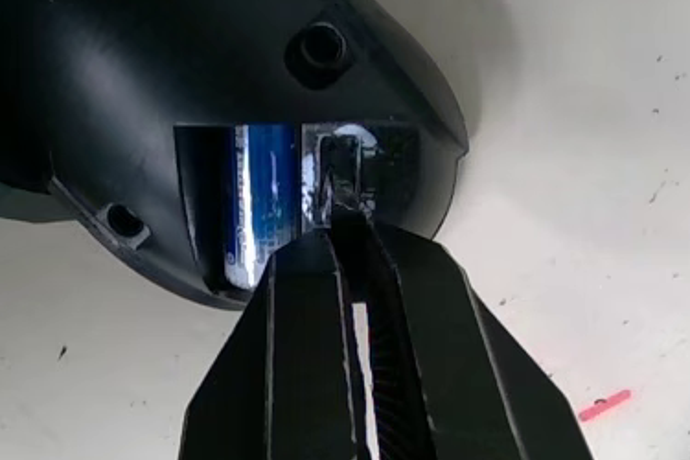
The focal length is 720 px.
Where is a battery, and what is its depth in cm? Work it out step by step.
Position in the image: (265, 177)
Edges: (231, 206), (299, 209)
Apparent span = √((299 - 231)² + (209 - 206)²) = 68 px
True span ≈ 1.2 cm
Depth = focal length · true span / apparent span = 720 · 1.2 / 68 = 12.7 cm
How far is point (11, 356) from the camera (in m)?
0.17
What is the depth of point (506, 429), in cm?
6.2
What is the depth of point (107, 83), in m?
0.11
